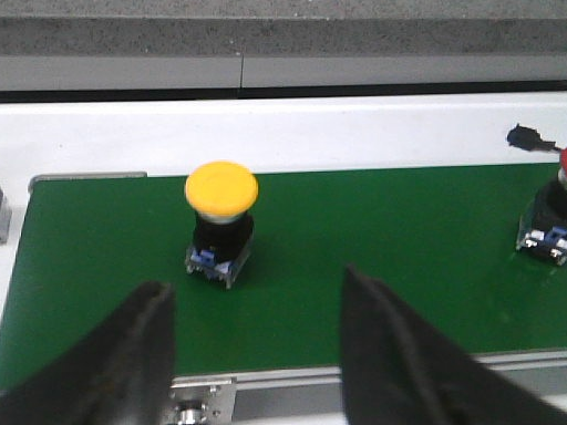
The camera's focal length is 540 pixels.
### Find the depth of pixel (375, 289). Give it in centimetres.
About 10.6 cm

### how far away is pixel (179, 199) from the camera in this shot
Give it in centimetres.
About 37.2 cm

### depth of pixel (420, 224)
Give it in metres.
About 0.380 m

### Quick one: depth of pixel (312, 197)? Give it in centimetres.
About 38.6 cm

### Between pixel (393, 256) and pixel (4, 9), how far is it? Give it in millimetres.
About 378 mm

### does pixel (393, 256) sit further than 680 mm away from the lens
No

